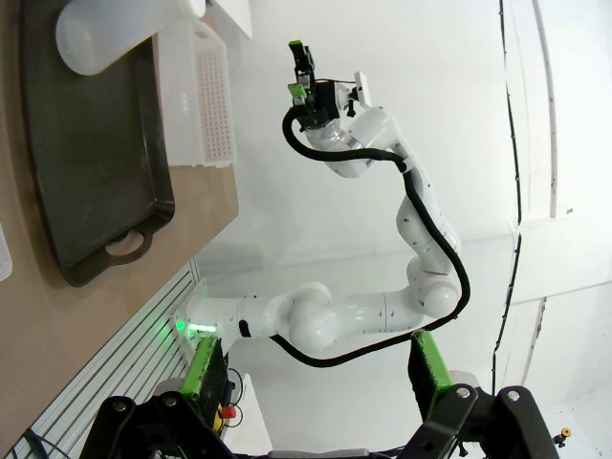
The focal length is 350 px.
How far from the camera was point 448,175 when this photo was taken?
5.424 ft

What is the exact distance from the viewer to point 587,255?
1.756 m

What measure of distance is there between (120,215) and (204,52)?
1.556 ft

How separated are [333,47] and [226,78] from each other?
3.308ft

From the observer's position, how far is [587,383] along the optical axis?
6.921 feet

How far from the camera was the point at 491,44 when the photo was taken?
4.720 feet

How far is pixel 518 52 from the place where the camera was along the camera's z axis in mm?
1449

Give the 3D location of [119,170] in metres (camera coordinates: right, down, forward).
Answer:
(-0.263, -0.089, 0.435)

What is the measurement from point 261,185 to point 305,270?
0.497m

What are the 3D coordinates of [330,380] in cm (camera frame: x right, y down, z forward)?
(14.6, 86.7, 193.2)

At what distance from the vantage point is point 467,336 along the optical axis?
190.2 cm

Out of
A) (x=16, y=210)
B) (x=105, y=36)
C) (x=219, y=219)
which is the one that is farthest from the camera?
(x=219, y=219)

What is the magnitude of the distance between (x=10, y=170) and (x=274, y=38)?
153.8 cm

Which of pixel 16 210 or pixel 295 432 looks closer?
pixel 16 210

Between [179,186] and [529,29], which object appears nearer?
[179,186]

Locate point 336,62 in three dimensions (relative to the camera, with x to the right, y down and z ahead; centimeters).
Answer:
(14.6, -82.4, 152.5)

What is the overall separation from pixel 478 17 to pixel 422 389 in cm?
195.7

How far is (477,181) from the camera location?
1.650 metres

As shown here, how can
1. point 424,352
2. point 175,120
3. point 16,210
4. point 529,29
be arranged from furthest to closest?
point 529,29, point 175,120, point 16,210, point 424,352

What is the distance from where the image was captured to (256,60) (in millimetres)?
1521

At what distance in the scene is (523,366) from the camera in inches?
79.67

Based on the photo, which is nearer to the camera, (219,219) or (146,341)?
(146,341)

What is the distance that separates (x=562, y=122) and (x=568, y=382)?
82.24 inches
